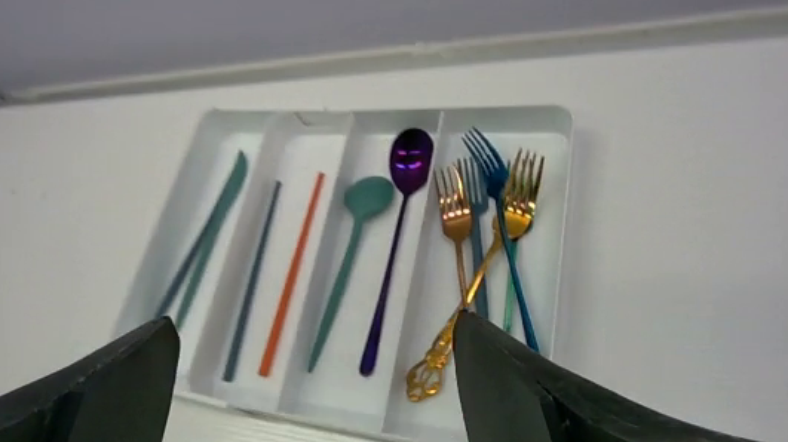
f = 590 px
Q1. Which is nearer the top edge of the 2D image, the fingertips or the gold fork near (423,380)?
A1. the fingertips

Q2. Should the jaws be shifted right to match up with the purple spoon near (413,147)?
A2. yes

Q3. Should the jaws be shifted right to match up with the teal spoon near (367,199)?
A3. yes

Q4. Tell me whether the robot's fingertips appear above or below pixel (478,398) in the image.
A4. above

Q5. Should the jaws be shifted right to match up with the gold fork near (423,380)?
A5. yes

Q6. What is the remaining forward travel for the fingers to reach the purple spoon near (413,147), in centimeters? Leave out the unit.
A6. 29.8

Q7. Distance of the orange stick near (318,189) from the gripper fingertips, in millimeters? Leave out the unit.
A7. 389

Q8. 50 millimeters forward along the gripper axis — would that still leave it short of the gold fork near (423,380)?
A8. yes

